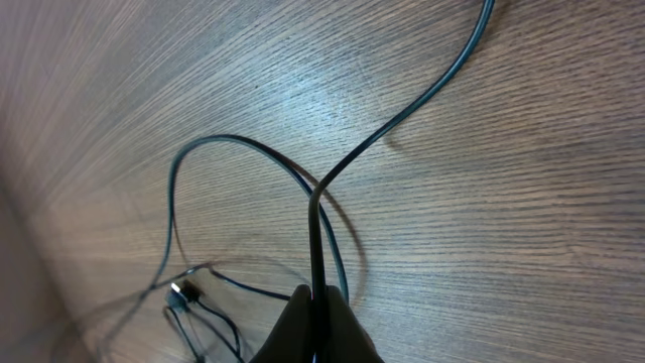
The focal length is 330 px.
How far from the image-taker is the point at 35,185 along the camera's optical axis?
1.856 ft

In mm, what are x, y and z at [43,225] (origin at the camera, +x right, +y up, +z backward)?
(-541, -87, -635)

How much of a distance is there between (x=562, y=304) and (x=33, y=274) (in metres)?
1.017

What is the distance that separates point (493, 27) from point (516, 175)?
0.186ft

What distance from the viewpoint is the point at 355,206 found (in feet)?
0.591

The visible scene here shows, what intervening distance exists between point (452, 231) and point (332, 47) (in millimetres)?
104

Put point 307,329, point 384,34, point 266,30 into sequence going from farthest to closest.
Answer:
point 266,30 → point 384,34 → point 307,329

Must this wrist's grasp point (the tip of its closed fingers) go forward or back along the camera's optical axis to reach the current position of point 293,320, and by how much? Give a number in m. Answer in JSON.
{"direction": "back", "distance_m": 0.025}

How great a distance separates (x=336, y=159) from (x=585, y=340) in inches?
5.30

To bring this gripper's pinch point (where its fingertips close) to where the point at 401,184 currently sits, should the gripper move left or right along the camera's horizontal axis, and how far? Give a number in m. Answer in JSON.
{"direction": "right", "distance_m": 0.040}

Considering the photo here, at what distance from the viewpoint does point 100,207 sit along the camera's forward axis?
0.412m

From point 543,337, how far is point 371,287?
8.5 centimetres

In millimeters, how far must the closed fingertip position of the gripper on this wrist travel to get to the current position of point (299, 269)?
134

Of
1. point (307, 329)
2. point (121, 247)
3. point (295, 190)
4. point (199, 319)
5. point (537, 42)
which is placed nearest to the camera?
point (307, 329)

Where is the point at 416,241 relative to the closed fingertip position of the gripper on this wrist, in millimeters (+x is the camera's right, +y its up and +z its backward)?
(49, 4, -70)

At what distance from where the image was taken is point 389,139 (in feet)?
0.507

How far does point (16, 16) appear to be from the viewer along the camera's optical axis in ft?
1.181

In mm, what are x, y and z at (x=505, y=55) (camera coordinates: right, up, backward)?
(68, 45, -117)

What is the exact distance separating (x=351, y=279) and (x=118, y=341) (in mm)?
608

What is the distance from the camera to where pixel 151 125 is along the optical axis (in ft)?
0.901

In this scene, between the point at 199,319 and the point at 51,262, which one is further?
the point at 51,262

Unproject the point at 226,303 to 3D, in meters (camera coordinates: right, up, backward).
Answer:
(-0.087, -0.114, -0.304)

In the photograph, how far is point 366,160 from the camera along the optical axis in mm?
166

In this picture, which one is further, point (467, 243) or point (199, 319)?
point (199, 319)

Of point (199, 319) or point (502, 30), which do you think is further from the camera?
point (199, 319)

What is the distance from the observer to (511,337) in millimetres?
153

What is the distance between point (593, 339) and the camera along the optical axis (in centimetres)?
13.3
